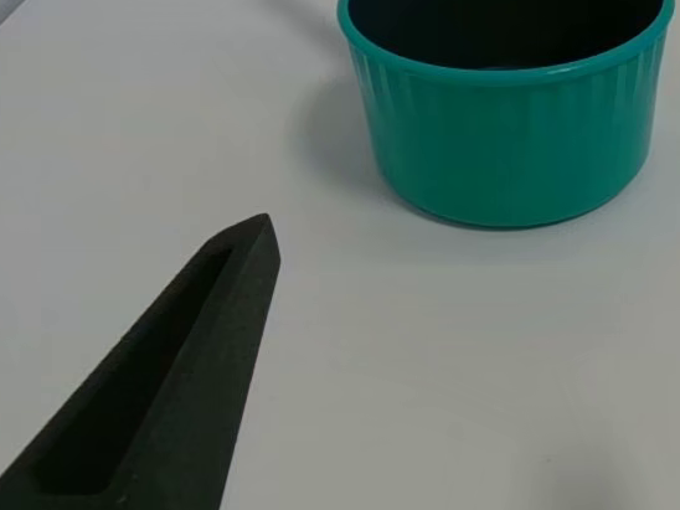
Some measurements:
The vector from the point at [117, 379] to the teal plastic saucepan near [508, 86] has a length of 16.5 centimeters.
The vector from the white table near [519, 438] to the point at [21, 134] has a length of 25.9 centimeters.
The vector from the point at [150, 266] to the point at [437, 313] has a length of 10.3 centimeters.
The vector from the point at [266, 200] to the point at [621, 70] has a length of 13.9 centimeters.
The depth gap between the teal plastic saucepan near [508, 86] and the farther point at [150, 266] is 6.5 centimeters.
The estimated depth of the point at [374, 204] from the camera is 29.8 centimeters.
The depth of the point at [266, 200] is 31.0 centimeters.
